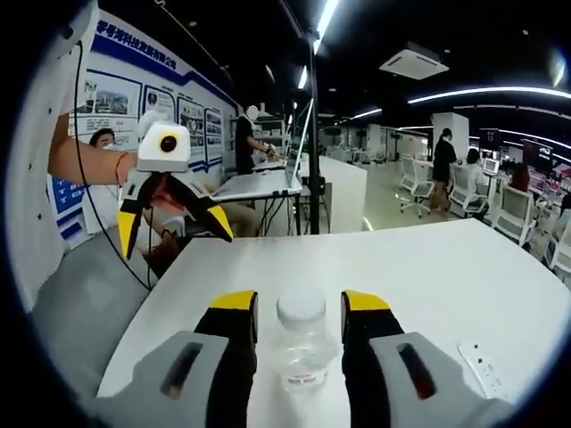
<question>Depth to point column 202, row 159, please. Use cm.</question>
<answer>It's roughly 295.0 centimetres from the lens.</answer>
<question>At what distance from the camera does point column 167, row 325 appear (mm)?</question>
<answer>About 227 millimetres.</answer>
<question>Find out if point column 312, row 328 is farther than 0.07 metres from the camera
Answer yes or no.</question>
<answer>Yes</answer>
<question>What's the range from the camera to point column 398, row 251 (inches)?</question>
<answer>Roughly 17.6 inches from the viewpoint.</answer>
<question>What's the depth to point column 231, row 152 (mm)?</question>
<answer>It's about 4401 millimetres away.</answer>
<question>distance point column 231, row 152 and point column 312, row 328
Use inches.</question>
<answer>Straight line: 190.2 inches.</answer>
